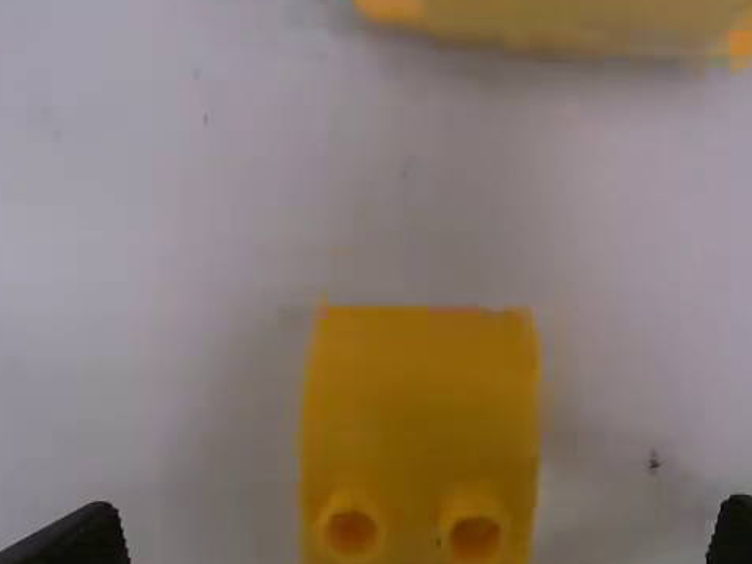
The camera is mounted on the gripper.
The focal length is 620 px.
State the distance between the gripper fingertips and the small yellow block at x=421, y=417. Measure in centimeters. The fingertips are 2.7cm from the small yellow block at x=421, y=417.
